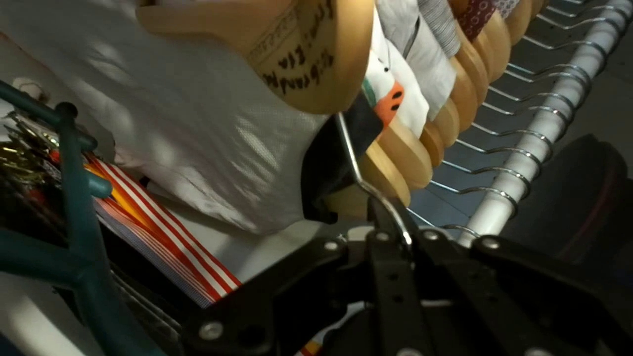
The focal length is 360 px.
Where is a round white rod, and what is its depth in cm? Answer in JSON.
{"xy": [525, 160], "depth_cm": 28.4}
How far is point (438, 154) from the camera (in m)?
0.284
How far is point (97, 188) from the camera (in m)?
0.331
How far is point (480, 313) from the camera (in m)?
0.083
